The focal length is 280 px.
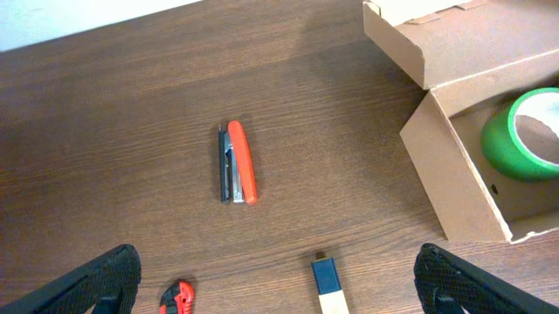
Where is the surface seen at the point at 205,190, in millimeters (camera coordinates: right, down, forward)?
(-94, 41, 358)

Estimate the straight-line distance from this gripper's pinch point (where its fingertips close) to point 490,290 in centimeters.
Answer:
5.8

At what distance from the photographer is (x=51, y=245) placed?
36.3 centimetres

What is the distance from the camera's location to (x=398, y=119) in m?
0.35

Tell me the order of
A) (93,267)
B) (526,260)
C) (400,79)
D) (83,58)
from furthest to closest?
(83,58)
(400,79)
(526,260)
(93,267)

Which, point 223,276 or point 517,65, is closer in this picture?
point 517,65

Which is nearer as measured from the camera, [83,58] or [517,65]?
[517,65]

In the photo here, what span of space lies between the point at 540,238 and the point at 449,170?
5.68 inches

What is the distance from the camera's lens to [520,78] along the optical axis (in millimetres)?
285

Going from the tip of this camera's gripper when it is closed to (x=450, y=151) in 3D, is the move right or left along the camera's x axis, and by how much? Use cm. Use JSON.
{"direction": "right", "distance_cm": 15.1}

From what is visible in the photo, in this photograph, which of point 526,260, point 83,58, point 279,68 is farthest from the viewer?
point 83,58

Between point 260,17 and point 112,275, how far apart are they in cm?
42.7

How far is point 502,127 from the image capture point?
29.4 cm

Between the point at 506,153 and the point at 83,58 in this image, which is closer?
the point at 506,153

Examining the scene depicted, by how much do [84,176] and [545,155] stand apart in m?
0.57

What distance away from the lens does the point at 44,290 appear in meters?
0.06

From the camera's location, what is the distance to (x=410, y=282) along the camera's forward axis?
0.30m

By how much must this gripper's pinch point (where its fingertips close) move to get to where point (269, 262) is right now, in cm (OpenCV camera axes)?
(-1.1, 8.6, 22.7)

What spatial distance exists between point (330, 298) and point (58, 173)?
396 millimetres

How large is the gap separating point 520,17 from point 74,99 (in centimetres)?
58.3

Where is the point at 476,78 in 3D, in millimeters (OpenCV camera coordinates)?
(180, -73, 258)

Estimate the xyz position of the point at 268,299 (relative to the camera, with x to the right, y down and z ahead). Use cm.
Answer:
(-1.3, 15.7, 31.2)

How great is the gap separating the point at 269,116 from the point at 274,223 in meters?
0.14

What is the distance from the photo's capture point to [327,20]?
1.348 feet

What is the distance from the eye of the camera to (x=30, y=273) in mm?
356

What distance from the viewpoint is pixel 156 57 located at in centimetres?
43.1

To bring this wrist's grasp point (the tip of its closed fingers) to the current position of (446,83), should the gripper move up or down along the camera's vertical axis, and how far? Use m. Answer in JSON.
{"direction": "up", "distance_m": 0.101}
